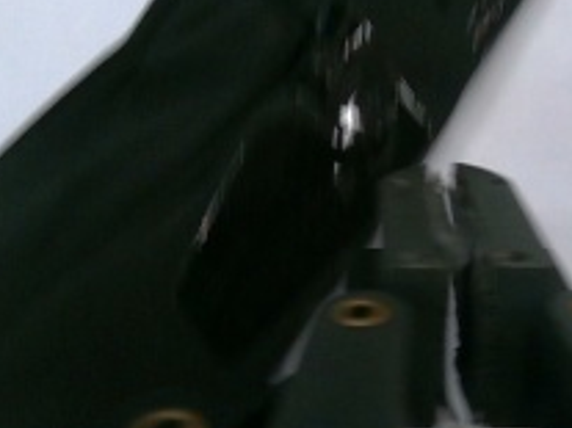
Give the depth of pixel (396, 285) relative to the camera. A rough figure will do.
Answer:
roughly 7 cm
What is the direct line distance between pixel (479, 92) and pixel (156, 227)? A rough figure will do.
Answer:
roughly 8 cm
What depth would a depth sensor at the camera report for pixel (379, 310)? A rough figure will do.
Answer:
roughly 7 cm
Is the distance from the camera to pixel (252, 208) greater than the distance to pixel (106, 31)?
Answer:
no
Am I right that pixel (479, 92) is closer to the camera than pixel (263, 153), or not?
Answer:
no
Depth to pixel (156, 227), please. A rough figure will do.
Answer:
roughly 12 cm
